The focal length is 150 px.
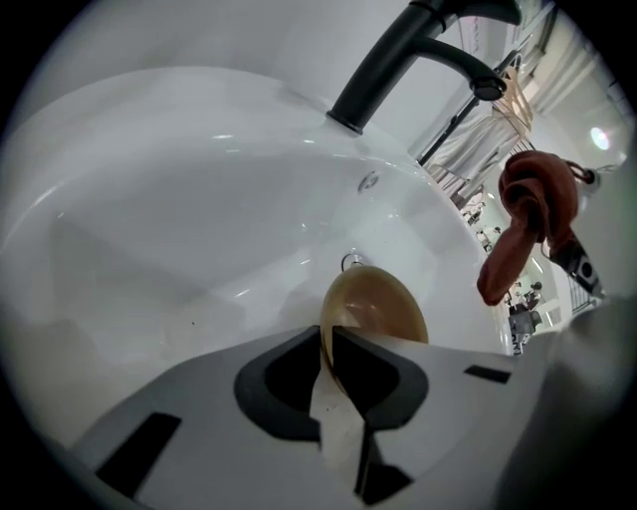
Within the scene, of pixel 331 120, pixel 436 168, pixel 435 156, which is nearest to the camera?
pixel 331 120

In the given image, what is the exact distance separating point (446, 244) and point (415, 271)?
12.5 cm

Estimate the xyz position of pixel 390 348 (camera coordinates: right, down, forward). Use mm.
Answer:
(35, 49, 66)

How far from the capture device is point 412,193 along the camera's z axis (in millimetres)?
303

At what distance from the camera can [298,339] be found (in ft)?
0.281

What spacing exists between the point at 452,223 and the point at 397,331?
12.44 inches

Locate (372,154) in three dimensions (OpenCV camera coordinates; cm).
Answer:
(5.1, -10.0, 13.1)

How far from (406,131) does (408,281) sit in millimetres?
428

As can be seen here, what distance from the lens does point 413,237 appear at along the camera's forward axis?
0.328m

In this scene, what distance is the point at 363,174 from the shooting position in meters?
0.138

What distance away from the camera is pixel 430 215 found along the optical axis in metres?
0.307

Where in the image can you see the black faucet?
[399, 70]

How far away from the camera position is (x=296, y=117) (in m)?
0.086

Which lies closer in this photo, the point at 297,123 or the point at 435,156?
the point at 297,123

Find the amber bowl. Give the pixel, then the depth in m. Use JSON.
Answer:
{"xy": [384, 309], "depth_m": 0.142}

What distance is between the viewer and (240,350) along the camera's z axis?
0.065 metres

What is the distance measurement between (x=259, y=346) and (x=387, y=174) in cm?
22.0

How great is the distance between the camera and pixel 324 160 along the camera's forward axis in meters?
0.094

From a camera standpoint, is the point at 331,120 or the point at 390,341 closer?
the point at 390,341
